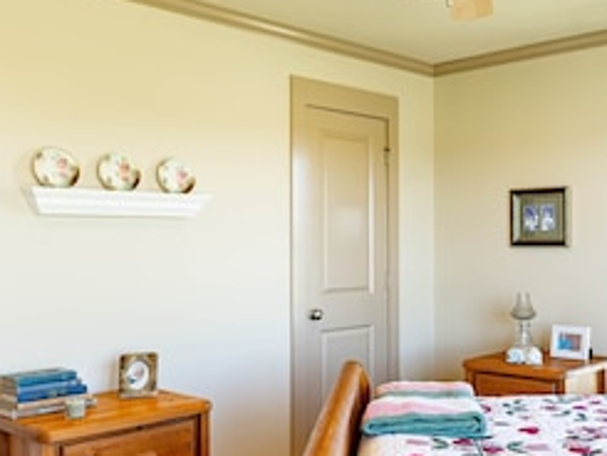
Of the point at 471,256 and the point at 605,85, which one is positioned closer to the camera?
the point at 605,85

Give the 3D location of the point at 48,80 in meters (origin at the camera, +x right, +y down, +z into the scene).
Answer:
(-0.99, -0.60, 3.29)

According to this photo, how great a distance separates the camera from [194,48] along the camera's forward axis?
369 centimetres

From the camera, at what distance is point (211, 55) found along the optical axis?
3.74 metres

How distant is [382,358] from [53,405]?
6.33 ft

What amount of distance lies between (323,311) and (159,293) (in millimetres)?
940

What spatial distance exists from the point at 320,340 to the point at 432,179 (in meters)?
1.30

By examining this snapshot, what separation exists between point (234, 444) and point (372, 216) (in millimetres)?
1483

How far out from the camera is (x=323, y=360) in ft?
13.4

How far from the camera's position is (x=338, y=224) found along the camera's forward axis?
419 centimetres

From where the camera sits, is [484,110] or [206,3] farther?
[484,110]

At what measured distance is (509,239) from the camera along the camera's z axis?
13.6ft

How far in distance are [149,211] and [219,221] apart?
372 mm

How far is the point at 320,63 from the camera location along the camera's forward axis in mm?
4124

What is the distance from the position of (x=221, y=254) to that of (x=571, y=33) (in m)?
2.16

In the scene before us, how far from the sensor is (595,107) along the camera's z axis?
3697 mm

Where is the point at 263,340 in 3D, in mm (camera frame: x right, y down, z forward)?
(-167, 583, 3867)

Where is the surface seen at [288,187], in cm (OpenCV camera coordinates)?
(-4, -22, 397)

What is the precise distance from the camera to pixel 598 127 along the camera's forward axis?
145 inches

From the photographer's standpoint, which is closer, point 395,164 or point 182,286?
point 182,286

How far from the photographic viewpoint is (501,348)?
13.6ft
